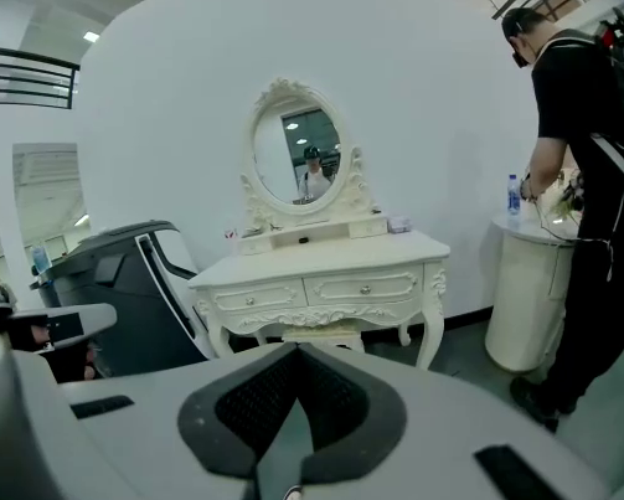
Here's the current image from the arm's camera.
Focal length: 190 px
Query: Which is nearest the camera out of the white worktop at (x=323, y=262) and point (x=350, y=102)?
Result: white worktop at (x=323, y=262)
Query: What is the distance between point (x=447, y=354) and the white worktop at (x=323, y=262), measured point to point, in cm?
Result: 100.0
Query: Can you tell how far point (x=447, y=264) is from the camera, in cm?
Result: 95.8
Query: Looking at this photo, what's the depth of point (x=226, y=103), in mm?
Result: 786
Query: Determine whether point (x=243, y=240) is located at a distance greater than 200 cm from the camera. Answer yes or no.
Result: no
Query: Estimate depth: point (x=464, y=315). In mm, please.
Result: 1058
